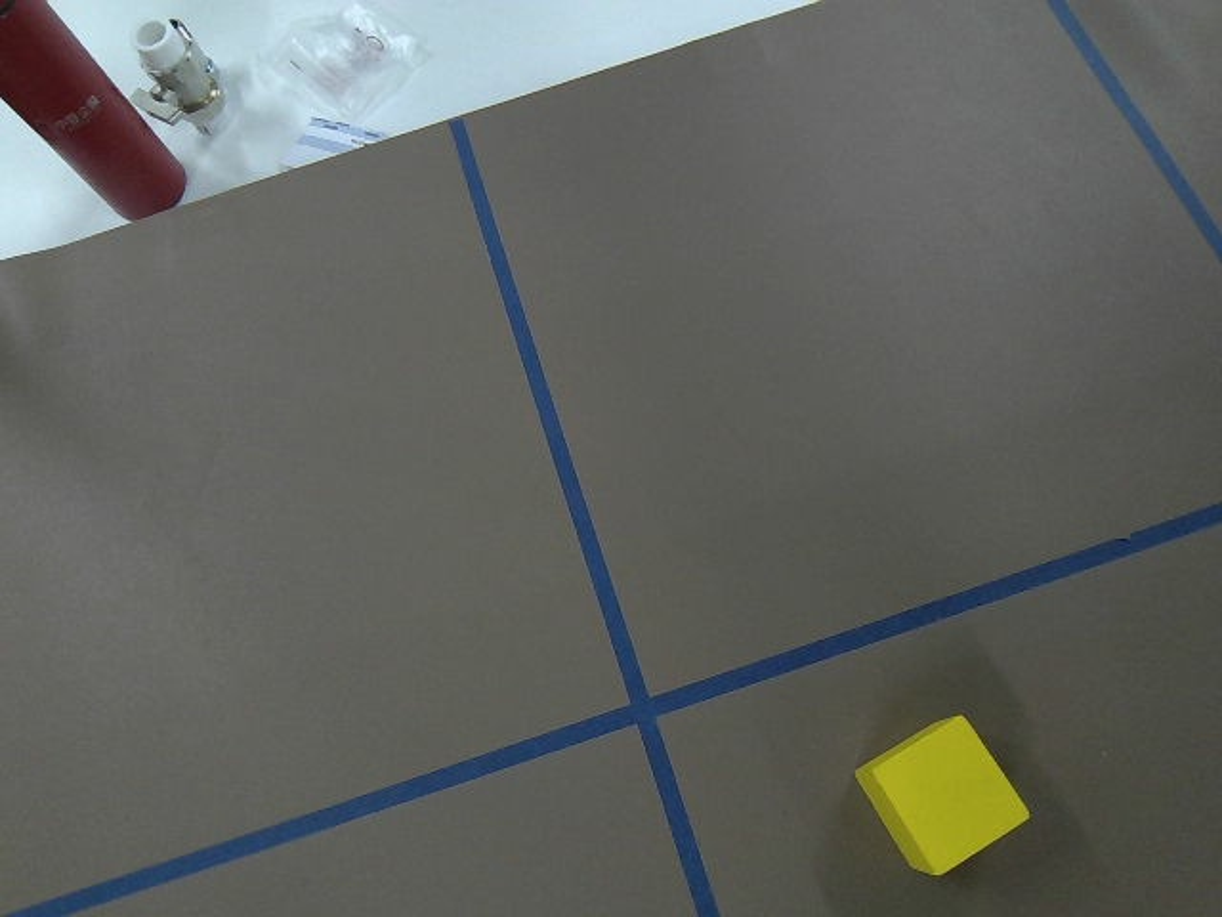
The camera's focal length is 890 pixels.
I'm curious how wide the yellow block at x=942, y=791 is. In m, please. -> That'd be about 0.063 metres.
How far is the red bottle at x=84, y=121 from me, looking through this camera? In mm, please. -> It's roughly 614 millimetres from the lens.
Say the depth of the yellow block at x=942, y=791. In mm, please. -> It's about 390 millimetres away.
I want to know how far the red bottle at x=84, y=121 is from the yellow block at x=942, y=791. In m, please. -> Straight line: 0.677 metres.
